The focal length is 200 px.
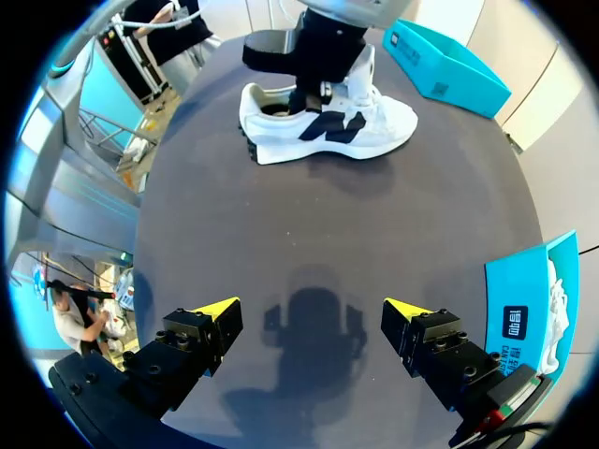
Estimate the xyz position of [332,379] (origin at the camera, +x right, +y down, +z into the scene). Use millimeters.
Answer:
(28, 204, 213)

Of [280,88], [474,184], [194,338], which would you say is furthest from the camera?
[280,88]

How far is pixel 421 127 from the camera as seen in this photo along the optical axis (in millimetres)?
320

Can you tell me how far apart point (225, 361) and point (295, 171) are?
12.12 inches

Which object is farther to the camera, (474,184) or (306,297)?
(474,184)

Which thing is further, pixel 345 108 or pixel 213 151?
pixel 213 151

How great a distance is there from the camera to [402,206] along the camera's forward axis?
10.85 inches

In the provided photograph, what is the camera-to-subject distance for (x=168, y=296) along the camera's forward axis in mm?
243

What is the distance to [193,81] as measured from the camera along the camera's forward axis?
39.9 centimetres

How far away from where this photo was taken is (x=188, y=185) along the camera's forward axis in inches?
11.55

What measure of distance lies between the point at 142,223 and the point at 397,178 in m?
0.47

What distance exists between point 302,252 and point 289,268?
0.093 ft

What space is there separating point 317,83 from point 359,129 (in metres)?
0.10

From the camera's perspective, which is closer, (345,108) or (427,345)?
(427,345)

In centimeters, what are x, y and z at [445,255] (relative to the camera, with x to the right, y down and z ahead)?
(20.7, 4.0, 25.4)

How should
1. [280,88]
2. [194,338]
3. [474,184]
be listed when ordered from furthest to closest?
[280,88] > [474,184] > [194,338]

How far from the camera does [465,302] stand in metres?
0.23

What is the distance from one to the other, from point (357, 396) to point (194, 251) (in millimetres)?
327

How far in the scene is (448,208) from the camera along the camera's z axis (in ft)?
0.90

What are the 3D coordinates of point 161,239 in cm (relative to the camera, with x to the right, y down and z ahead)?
(-26.1, 1.7, 26.8)

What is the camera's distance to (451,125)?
327 millimetres

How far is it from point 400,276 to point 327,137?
8.70 inches

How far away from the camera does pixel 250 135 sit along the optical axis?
0.24 meters
